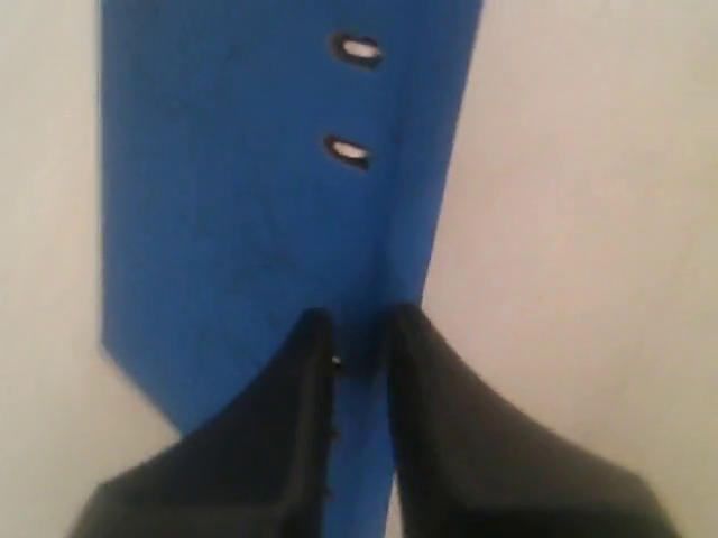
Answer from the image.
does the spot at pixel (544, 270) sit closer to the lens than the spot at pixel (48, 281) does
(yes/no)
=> yes
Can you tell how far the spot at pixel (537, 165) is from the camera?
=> approx. 0.197 m
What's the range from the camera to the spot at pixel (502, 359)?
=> approx. 0.189 m
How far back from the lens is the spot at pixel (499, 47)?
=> approx. 0.212 m
